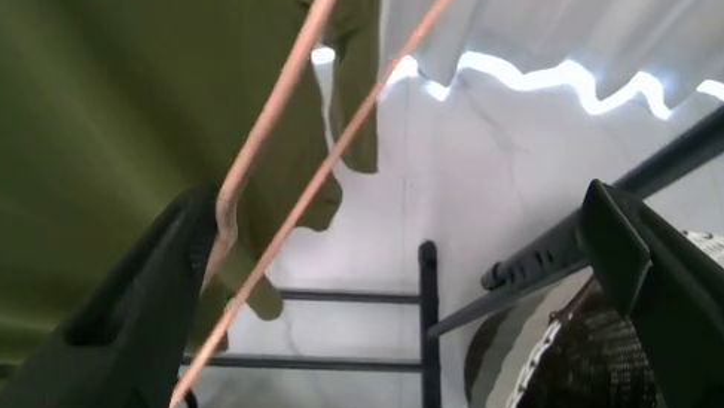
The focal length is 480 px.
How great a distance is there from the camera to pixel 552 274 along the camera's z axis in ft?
1.49

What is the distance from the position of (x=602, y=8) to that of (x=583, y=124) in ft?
1.00

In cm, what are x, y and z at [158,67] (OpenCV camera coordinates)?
(-11.3, -7.5, 26.7)

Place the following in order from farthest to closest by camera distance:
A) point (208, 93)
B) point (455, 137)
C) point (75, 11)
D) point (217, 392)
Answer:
1. point (455, 137)
2. point (217, 392)
3. point (208, 93)
4. point (75, 11)

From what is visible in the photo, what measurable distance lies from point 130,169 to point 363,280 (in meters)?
0.85

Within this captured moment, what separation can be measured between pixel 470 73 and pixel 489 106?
0.345 ft

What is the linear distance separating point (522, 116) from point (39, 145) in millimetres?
1208

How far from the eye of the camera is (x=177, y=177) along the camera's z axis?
316 mm

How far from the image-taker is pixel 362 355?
40.42 inches

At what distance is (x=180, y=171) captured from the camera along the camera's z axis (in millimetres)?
320

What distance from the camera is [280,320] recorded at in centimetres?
104.1

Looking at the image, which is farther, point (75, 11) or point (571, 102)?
point (571, 102)

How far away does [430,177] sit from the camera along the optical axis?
3.907 ft

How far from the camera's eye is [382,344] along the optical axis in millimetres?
1039

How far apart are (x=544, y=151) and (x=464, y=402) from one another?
65.9cm

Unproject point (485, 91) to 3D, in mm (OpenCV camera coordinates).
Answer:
(331, -300, 1281)

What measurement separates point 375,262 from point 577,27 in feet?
2.45

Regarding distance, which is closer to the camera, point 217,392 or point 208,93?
point 208,93

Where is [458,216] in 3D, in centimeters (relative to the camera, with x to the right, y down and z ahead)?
(23.5, 3.0, 116.4)

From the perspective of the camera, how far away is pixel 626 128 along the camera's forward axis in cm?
128.3

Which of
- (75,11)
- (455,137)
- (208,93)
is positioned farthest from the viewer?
(455,137)

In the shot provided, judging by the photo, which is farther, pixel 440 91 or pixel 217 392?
pixel 440 91

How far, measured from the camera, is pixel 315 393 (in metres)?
0.99
